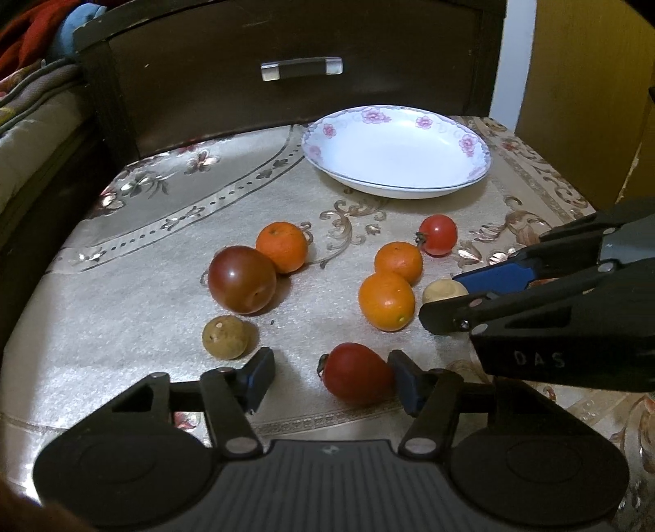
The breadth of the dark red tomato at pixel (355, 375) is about 2.9 cm.
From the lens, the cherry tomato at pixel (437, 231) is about 19.7 cm away.
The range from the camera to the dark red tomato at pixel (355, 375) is 13.7 cm.
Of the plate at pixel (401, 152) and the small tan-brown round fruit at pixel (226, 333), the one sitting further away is the plate.
